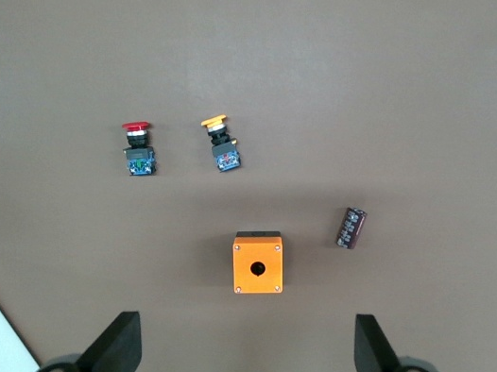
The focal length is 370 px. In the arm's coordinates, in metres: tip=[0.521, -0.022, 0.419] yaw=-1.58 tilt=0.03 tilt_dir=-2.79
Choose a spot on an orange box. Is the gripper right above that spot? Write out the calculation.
Orange box: at (258, 262)
Spot straight below the gripper: (262, 189)
Offset right in the picture ≈ -0.008 m
Offset up in the picture ≈ -0.105 m
Picture right, in the arm's axes = (cos(yaw), sin(yaw)) = (cos(-1.58), sin(-1.58)) = (-0.009, -1.000)
Picture up, in the arm's axes = (-sin(yaw), cos(yaw)) = (1.000, -0.009)
Move = offset right × picture right + offset up × picture up = -0.008 × (-0.009, -1.000) + (-0.105) × (1.000, -0.009) = (-0.105, 0.009) m
Target = tip + move = (0.521, -0.022) + (-0.105, 0.009) = (0.416, -0.013) m
Distance to move = √((-0.105)² + 0.009²) = 0.105 m
Lined up (within 0.02 m)? 0.105 ≥ 0.02, so no
